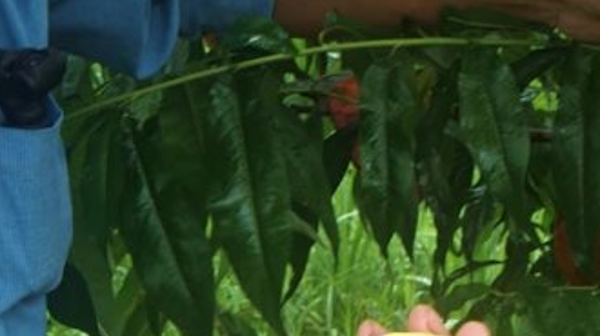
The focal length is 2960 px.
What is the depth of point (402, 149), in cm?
179.0
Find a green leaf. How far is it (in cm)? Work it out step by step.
Pixel: (253, 189)
Opposite edges: (246, 88), (277, 331)
Apparent span = √((277 − 246)² + (331 − 88)²) = 245 px
Actual span ≈ 15.0 cm
Depth = focal length × actual span ÷ apparent span = 2960 × 15.0 ÷ 245 = 181.2 cm
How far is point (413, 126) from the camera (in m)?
1.809
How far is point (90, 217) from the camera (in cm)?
190.5
